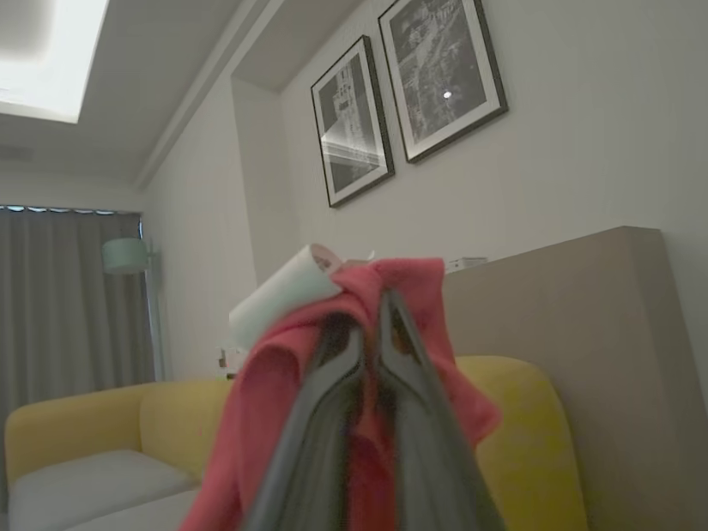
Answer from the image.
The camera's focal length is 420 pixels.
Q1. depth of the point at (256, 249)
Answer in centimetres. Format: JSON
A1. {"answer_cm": 203.5}

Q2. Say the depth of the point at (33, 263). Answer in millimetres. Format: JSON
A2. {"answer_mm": 3035}

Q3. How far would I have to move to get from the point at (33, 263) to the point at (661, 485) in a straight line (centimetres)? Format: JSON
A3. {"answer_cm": 370.7}

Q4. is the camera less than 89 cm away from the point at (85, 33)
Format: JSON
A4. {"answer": false}

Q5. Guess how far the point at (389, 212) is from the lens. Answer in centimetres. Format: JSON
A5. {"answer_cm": 170.1}

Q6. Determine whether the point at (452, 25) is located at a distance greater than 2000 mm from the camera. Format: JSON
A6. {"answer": false}

